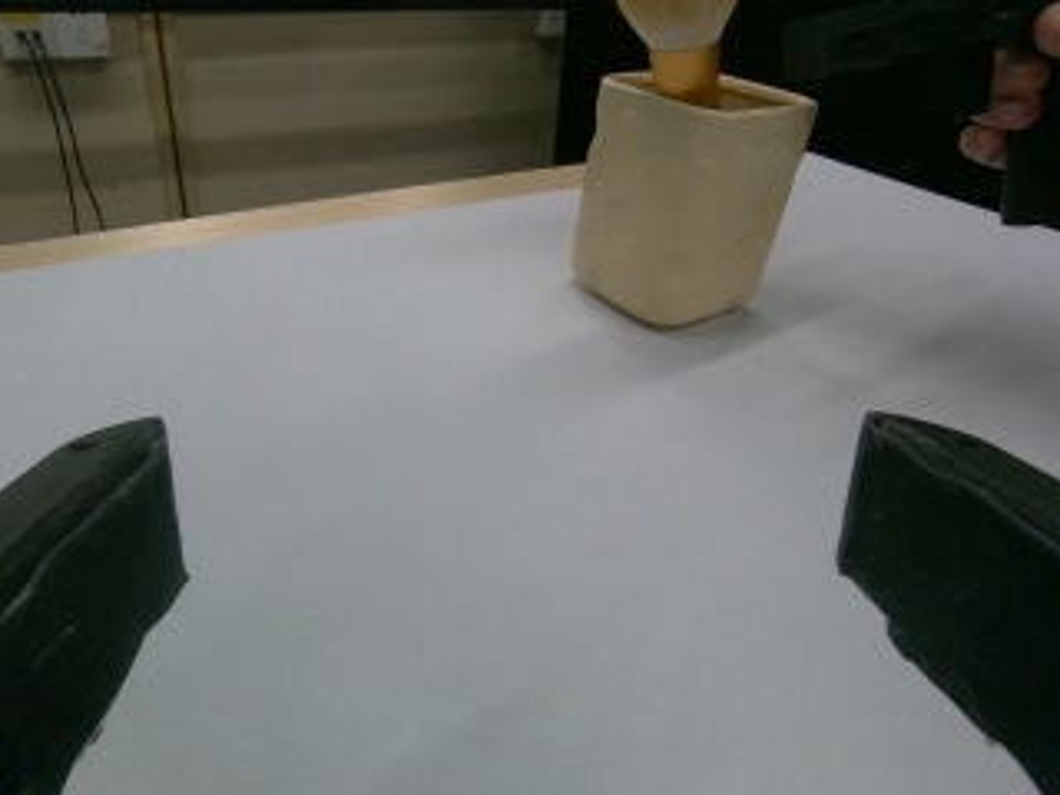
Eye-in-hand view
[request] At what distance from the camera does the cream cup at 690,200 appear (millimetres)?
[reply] Around 324 millimetres.
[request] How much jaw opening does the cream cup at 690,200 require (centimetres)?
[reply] Just about 9.7 centimetres.
